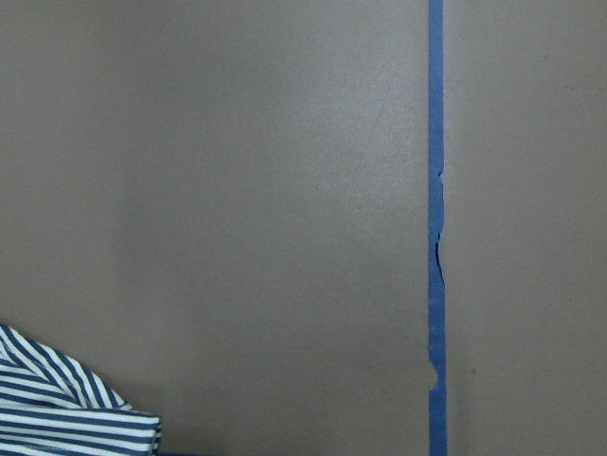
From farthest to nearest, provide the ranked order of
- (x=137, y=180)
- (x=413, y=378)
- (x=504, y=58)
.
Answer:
(x=504, y=58) → (x=137, y=180) → (x=413, y=378)

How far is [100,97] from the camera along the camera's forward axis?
29.2cm

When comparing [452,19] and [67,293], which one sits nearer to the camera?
[67,293]

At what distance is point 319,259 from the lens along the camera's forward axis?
26.9cm

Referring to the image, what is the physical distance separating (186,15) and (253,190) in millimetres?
138

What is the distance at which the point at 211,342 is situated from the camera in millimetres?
257

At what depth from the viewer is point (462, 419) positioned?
249mm

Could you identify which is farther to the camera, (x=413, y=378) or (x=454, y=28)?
(x=454, y=28)

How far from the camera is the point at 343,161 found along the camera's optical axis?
28.4cm

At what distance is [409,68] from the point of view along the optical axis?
0.983 feet

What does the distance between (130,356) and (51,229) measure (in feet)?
0.307

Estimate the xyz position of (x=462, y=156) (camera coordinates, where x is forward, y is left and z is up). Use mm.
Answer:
(285, -103, 46)

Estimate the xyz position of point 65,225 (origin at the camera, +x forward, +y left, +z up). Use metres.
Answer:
(0.271, 0.148, 0.001)

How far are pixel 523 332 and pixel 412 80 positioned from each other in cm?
17.5

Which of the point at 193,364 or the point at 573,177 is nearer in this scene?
the point at 193,364

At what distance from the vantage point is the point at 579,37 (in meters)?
0.306

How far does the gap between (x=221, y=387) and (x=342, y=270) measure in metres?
0.098

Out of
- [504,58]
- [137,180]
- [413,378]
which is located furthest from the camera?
[504,58]

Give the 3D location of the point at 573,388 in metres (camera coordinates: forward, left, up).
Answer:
(0.253, -0.156, -0.094)

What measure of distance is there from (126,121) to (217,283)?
0.124m

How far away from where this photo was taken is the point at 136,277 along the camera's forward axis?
0.870 ft

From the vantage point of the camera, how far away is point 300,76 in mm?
298

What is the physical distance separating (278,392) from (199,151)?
15.7 cm
